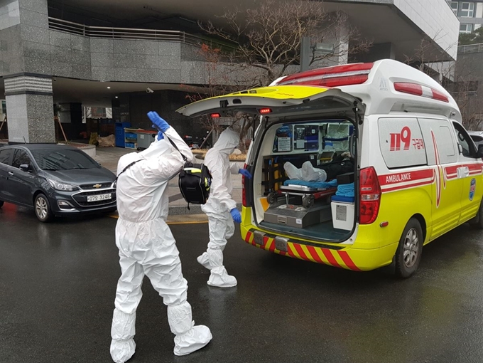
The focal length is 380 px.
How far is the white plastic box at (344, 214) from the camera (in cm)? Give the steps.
Endpoints: (343, 202), (343, 230)
Real size: about 30.7 cm
Apparent size = 230 - 202 = 28 px
Depth = focal length * real size / apparent size = 380 * 30.7 / 28 = 416.6 cm
